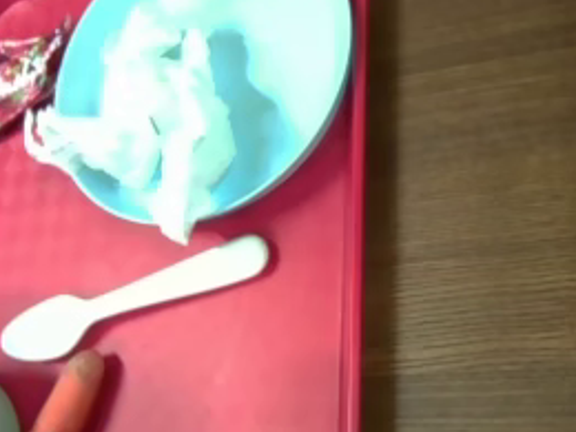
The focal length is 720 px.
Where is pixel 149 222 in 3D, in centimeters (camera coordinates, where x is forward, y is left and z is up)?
(38.9, 6.9, -0.3)

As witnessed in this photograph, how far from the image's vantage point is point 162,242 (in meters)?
0.41

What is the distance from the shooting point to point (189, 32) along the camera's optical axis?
416 mm

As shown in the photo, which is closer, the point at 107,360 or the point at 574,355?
the point at 574,355

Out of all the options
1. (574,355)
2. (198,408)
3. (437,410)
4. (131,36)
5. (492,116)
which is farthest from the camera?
(131,36)

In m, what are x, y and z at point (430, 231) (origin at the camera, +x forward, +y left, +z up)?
(0.336, -0.068, -0.007)

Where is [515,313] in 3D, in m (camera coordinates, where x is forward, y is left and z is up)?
(0.306, -0.100, -0.043)

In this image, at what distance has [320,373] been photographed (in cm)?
34.0

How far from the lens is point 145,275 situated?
40.4 centimetres

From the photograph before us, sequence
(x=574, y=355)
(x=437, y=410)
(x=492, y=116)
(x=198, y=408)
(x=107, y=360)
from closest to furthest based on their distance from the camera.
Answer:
(x=574, y=355), (x=437, y=410), (x=492, y=116), (x=198, y=408), (x=107, y=360)

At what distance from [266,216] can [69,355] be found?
0.435ft

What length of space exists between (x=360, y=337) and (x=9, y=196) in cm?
25.2

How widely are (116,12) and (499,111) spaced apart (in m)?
0.25

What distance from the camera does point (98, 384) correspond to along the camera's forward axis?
38.9 centimetres

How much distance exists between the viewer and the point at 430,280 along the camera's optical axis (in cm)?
32.9

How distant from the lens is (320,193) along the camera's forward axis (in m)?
0.37

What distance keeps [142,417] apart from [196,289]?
2.74 inches

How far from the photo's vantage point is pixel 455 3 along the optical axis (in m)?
0.36

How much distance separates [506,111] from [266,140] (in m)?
0.13

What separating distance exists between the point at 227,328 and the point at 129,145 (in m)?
0.11

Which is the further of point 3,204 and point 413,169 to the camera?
point 3,204

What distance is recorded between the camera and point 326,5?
38.9 cm

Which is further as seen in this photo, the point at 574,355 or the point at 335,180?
the point at 335,180
